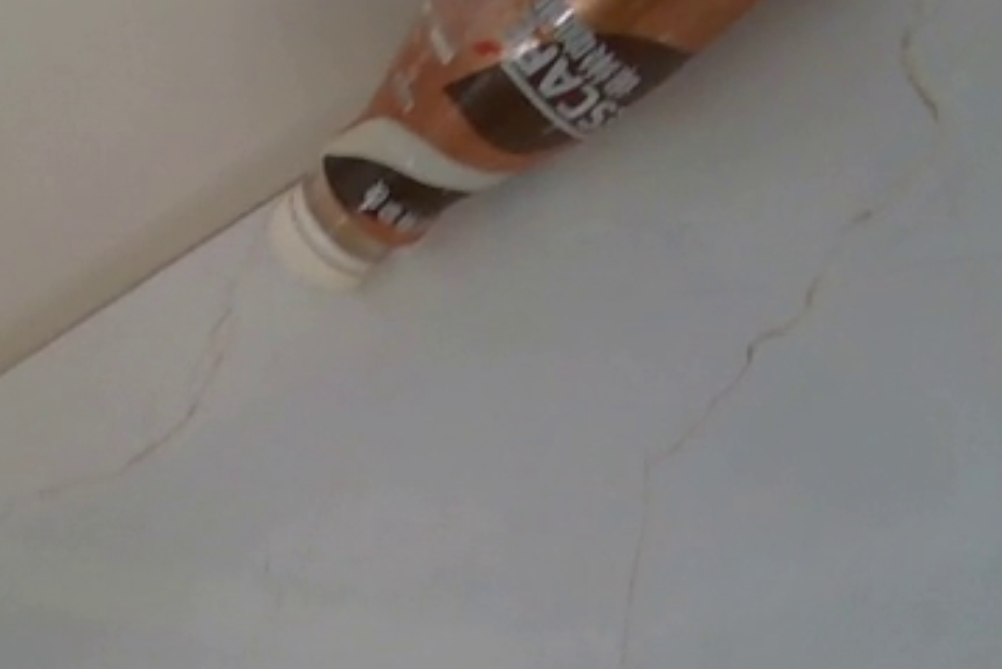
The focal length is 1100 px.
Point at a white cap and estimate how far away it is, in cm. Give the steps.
Position in the image: (303, 244)
Endpoints: (274, 206), (349, 290)
Apparent span = √((349 - 274)² + (290 - 206)²) = 113 px
Physical span ≈ 3.2 cm
Depth = focal length · physical span / apparent span = 1100 · 3.2 / 113 = 31.2 cm
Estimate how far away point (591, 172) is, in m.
0.292
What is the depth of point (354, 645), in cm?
30.9
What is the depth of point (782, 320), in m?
0.253
